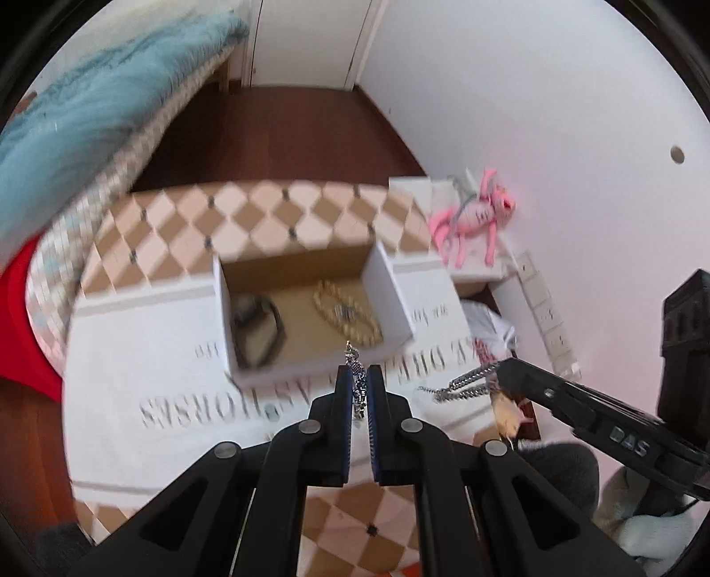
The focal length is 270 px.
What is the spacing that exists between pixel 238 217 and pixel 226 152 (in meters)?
1.053

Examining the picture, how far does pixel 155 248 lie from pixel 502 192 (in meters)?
0.905

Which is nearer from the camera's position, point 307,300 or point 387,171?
point 307,300

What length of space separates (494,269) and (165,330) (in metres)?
0.900

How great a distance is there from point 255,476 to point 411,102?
5.410 feet

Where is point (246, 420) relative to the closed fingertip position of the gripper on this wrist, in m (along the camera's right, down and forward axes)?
(-0.113, 0.087, 0.115)

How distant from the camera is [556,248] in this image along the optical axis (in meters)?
0.642

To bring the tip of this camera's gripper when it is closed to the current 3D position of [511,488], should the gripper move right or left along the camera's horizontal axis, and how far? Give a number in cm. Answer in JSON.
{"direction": "right", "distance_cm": 4.2}

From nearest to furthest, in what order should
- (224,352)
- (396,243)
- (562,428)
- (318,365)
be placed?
(224,352), (318,365), (396,243), (562,428)

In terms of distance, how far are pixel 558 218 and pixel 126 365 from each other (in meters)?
0.999

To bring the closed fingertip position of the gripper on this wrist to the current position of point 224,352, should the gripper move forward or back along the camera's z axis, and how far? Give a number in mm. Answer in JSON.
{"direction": "forward", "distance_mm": 74}

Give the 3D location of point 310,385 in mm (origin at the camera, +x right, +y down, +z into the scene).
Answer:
(-50, 90, 282)

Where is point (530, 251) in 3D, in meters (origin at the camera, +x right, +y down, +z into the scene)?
(0.559, -0.161, 0.736)

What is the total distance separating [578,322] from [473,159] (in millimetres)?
714

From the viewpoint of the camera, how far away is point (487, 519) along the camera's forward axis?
0.048m

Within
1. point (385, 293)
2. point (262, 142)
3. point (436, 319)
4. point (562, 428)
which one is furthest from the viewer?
point (262, 142)

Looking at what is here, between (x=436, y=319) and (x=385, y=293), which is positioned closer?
(x=385, y=293)

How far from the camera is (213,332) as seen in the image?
27.9cm

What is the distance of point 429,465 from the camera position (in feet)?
0.213

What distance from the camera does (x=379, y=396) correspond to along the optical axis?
0.102 metres

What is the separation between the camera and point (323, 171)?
1.165 m

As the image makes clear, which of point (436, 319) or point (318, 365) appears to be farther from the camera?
point (436, 319)

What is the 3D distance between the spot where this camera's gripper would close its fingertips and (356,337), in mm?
184

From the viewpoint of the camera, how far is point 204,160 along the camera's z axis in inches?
40.11

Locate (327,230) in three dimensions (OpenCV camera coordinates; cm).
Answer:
(-4.4, -10.5, 39.0)

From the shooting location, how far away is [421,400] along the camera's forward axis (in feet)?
1.000

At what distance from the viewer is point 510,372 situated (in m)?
0.150
